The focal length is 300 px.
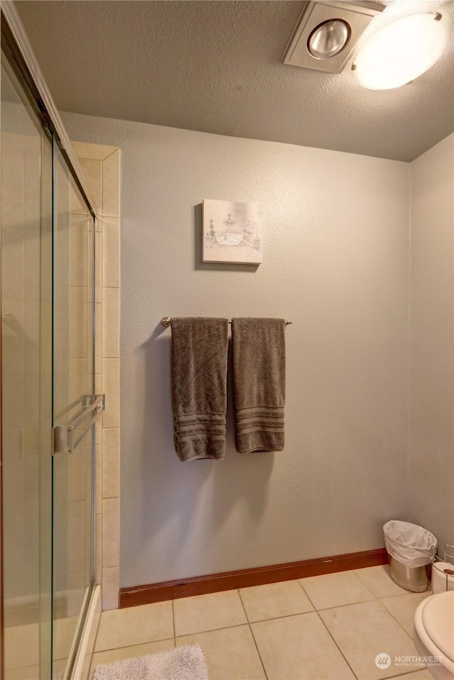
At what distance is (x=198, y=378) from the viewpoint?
1357 millimetres

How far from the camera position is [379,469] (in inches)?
65.6

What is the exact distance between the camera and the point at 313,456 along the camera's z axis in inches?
61.9

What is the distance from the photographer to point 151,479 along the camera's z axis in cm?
140

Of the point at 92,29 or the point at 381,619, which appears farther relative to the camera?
the point at 381,619

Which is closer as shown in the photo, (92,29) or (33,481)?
(33,481)

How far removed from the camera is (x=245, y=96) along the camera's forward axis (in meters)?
1.21

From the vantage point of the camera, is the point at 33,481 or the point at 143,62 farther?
the point at 143,62

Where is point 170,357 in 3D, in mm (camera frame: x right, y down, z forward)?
(-250, 79, 1351)

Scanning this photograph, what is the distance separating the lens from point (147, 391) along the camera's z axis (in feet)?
4.59

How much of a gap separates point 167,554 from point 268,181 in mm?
1848

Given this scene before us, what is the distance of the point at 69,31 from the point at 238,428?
1.55m

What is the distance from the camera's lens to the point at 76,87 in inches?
46.1

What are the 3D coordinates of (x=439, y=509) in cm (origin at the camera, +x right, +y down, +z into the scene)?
(106, 84, 151)

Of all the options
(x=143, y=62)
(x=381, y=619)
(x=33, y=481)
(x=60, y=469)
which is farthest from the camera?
(x=381, y=619)

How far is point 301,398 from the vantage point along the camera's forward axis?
5.11 feet

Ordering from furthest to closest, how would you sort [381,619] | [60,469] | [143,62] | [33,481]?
[381,619]
[143,62]
[60,469]
[33,481]

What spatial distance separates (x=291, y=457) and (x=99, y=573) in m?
1.01

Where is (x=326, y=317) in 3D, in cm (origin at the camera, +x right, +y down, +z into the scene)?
(52, -12, 158)

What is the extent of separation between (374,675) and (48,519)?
1282 millimetres

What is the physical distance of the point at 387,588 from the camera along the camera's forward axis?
1495 mm

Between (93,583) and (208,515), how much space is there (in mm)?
561

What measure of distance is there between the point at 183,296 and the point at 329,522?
1.39m
